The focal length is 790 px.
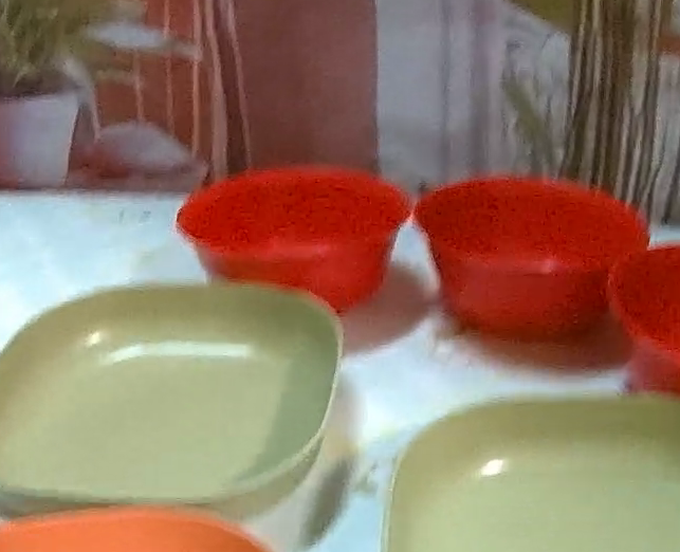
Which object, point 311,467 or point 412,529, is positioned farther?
point 311,467

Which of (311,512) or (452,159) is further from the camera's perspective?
(452,159)

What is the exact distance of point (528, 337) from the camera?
0.39 meters

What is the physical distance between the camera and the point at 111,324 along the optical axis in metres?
0.38

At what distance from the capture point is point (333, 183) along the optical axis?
46.0cm

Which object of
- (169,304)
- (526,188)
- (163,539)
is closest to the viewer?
(163,539)

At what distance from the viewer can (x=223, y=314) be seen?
38.3cm

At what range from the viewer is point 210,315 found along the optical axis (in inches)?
15.10

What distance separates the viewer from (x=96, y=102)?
67.6cm

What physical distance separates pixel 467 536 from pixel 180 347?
0.18 m

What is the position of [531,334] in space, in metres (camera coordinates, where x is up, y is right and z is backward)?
(-0.027, 0.095, -0.383)

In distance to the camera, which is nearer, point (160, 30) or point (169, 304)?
point (169, 304)

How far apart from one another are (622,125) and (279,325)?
1.129 feet

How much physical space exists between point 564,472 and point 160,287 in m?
0.21

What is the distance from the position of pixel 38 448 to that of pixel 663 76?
0.49m

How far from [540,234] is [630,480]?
0.601ft

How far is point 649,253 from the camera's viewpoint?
0.35 m

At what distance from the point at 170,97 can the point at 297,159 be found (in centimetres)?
12.3

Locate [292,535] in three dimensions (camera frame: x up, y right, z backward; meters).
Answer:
(-0.095, -0.017, -0.278)

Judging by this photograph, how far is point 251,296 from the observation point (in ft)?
1.25

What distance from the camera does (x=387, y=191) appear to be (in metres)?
0.45

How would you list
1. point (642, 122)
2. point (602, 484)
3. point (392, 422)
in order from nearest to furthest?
1. point (602, 484)
2. point (392, 422)
3. point (642, 122)

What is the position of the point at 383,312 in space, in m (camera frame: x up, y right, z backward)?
(-0.019, 0.023, -0.418)
